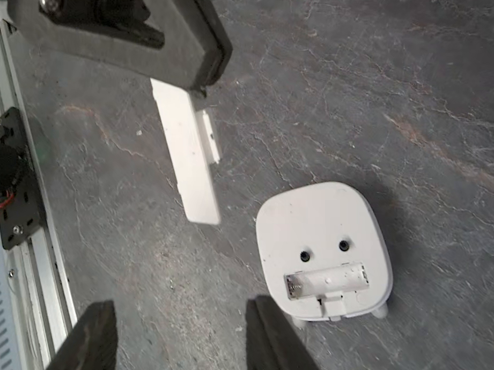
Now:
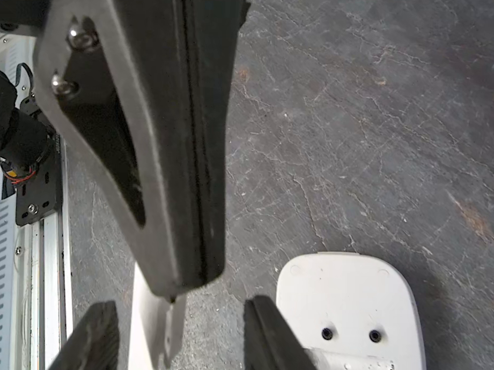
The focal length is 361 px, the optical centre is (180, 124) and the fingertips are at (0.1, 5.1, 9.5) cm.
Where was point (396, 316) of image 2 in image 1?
[358, 225]
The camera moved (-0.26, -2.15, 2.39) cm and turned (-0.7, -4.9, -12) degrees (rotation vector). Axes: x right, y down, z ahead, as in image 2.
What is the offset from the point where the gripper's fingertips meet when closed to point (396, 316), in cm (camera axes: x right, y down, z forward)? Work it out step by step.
Same point in image 1: (358, 225)
Lens distortion: small, but non-square pixels can throw off triangulation
Estimated depth ≈ 23.3 cm
Right of the camera ≈ 14.0 cm
Down from the camera ≈ 11.6 cm
Offset = (right, down, depth) − fingertips = (14.0, 11.6, 23.3) − (0.1, 5.1, 9.5) = (13.9, 6.5, 13.8) cm
Between the fingers? no
